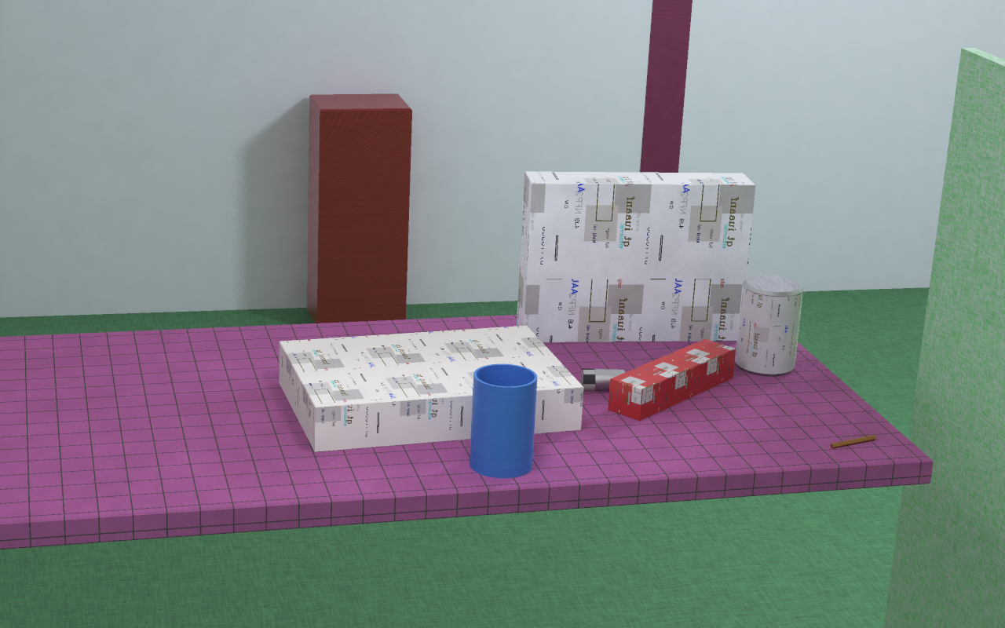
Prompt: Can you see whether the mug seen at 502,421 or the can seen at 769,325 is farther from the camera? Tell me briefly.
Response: The can sits farther back.

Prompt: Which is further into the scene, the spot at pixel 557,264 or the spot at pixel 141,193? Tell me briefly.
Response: The spot at pixel 141,193 is the more distant one.

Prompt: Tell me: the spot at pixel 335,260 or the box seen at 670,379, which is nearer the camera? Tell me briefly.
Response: Should be the box seen at 670,379.

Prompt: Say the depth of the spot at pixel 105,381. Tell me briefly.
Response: Depth: 6.9 ft.

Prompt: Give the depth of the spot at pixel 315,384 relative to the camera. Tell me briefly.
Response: That's 6.5 ft.

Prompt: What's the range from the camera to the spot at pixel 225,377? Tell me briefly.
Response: The spot at pixel 225,377 sits about 7.0 ft away.

